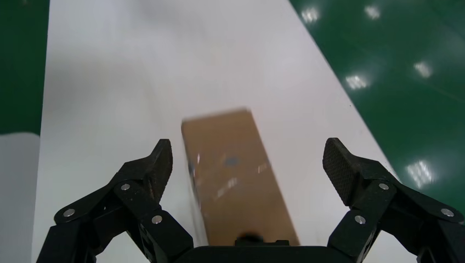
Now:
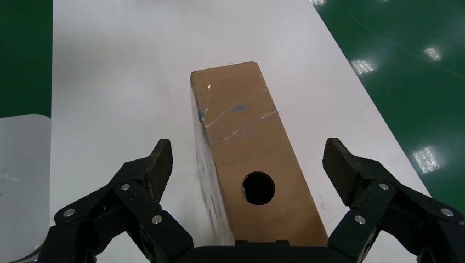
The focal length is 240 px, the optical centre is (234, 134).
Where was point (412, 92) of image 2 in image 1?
[403, 110]
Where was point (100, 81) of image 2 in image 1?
[93, 106]
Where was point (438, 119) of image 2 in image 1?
[430, 136]
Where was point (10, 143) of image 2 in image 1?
out of view
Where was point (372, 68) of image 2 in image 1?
[364, 86]
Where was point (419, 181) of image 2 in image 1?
hidden
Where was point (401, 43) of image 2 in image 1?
[391, 62]
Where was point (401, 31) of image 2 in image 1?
[390, 50]
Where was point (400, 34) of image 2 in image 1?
[389, 53]
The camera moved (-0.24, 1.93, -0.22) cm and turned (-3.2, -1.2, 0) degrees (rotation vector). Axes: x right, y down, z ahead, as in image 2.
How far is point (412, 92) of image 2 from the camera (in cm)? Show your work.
In image 1: (403, 110)
Lens distortion: small
Corrected for the turn = (403, 110) rotated by (3.2, 1.2, 0) degrees = (412, 96)
Shift in y = 96 - 92 = 4 px, too small to triangulate
Depth by eye ≈ 130.3 cm
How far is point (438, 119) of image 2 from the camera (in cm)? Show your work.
In image 1: (430, 136)
Lens distortion: small
Corrected for the turn = (430, 136) rotated by (3.2, 1.2, 0) degrees = (439, 123)
Shift in y = 123 - 119 = 4 px, too small to triangulate
Depth by eye ≈ 124.6 cm
